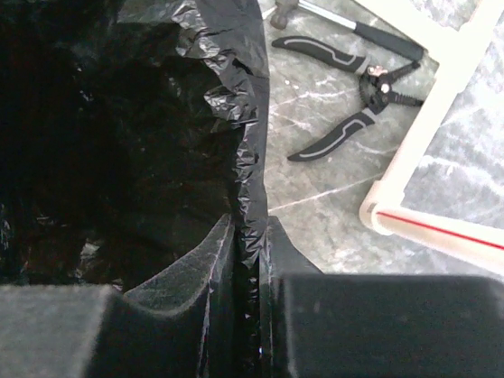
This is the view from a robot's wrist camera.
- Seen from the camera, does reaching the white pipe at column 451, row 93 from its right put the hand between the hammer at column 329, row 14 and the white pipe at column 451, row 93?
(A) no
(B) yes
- A
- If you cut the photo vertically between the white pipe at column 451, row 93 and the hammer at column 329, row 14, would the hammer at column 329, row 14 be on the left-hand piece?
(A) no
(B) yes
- B
